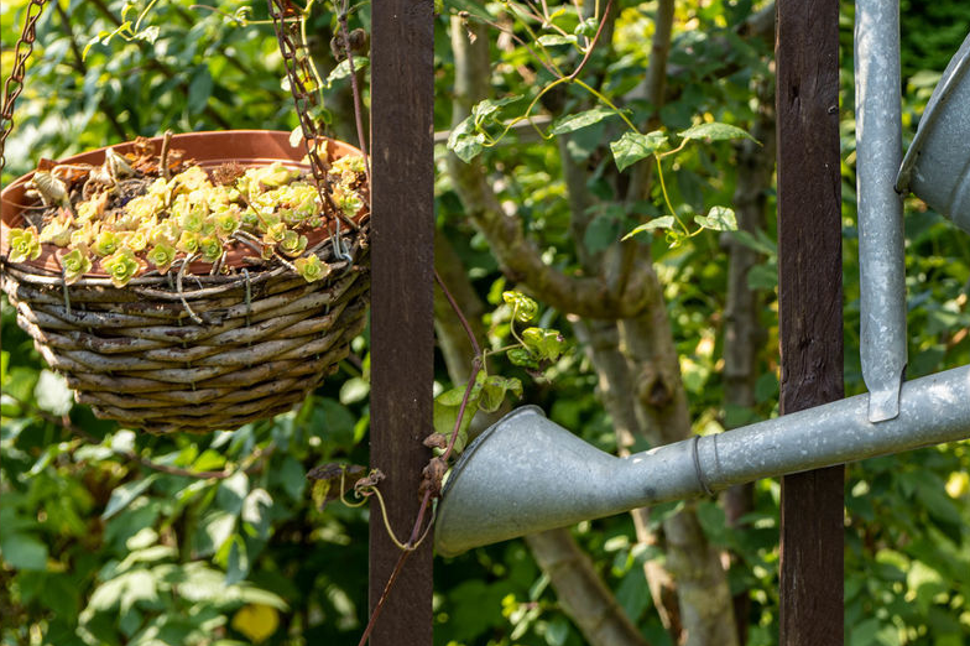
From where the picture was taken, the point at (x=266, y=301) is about 1.2 m away.
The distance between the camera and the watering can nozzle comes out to 1.2 m.
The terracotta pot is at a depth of 1.5 m.
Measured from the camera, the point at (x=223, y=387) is 1.3 m away.
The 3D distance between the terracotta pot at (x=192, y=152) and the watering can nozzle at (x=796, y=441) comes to 0.5 m.
